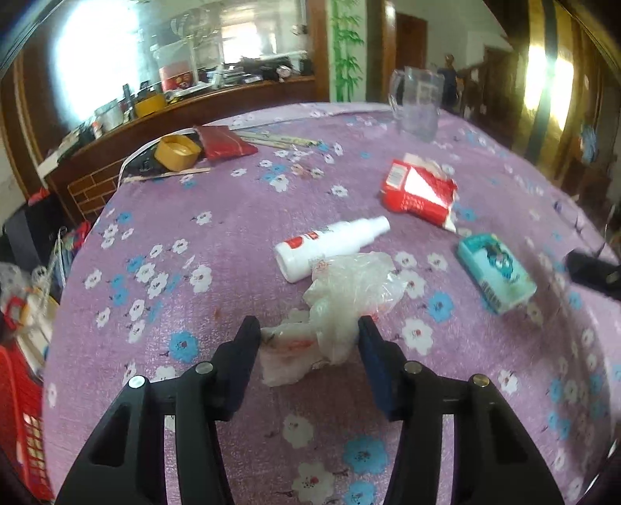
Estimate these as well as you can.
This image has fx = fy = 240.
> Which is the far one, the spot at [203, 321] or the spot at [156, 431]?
The spot at [203, 321].
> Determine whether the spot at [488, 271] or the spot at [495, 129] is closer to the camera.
The spot at [488, 271].
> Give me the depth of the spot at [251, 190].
275 millimeters.
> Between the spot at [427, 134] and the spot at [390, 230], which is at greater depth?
The spot at [427, 134].
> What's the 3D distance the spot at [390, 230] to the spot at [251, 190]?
167 millimeters.
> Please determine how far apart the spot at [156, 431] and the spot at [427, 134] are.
550 millimeters.
